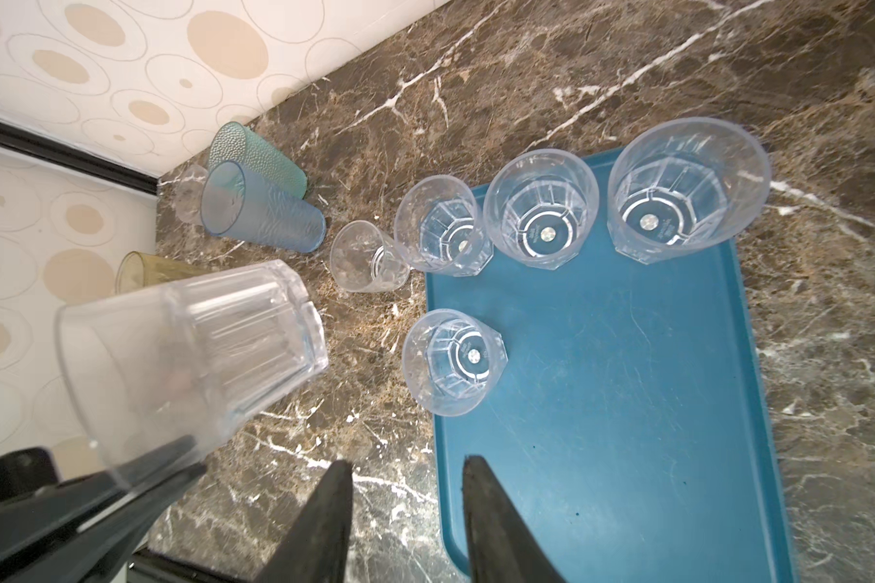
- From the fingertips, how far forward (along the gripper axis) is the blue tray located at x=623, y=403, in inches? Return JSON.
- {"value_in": 6.1}
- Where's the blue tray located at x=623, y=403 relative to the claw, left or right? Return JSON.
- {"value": "right"}
